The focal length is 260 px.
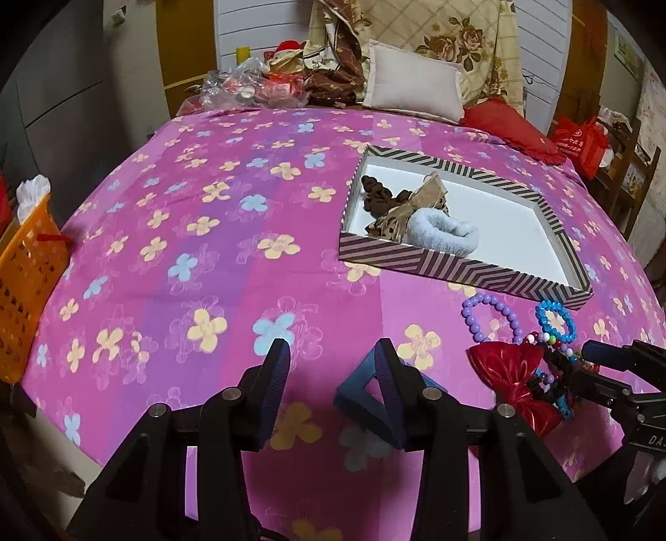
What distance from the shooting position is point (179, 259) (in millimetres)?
251

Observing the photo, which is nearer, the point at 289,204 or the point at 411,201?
the point at 411,201

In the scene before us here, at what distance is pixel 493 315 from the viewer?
0.715 feet

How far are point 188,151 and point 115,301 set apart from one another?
15.55 inches

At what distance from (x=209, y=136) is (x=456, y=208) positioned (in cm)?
55.0

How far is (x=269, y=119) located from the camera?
56.6cm

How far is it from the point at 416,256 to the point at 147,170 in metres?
0.55

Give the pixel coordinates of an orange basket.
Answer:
[25, 287]

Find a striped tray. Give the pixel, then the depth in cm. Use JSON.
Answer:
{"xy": [454, 269], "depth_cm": 22.5}

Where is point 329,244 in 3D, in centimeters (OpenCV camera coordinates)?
(-0.5, -3.7, 27.0)

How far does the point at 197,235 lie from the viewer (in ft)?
0.90

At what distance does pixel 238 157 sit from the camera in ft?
1.35

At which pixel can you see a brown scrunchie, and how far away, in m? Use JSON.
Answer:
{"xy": [375, 194], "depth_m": 0.289}

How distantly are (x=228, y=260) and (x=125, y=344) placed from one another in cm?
14.3

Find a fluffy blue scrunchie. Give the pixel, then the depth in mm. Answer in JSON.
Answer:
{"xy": [441, 235], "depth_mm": 210}

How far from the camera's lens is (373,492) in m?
0.13

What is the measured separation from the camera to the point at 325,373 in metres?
0.18

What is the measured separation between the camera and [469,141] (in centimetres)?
51.4

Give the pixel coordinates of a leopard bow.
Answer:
(421, 204)

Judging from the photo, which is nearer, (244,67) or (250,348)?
(250,348)

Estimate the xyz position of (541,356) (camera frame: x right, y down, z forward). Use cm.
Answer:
(17.2, 6.4, 15.3)

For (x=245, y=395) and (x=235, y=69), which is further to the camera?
(x=235, y=69)
